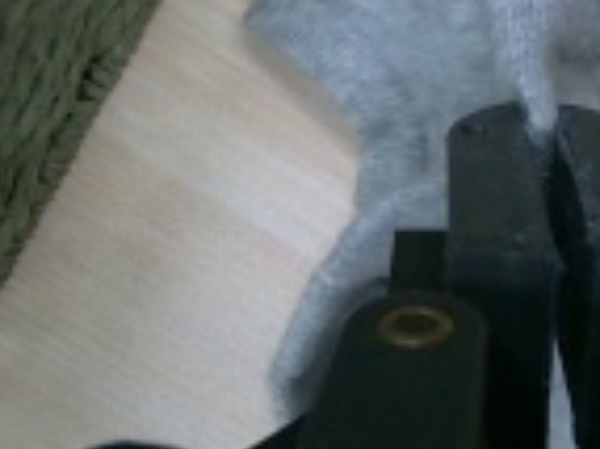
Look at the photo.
depth at the spot at pixel (x=593, y=434): 8.0 cm.
the spot at pixel (x=77, y=425) depth value: 21.6 cm.
the spot at pixel (x=320, y=169) z distance from camera: 19.7 cm.
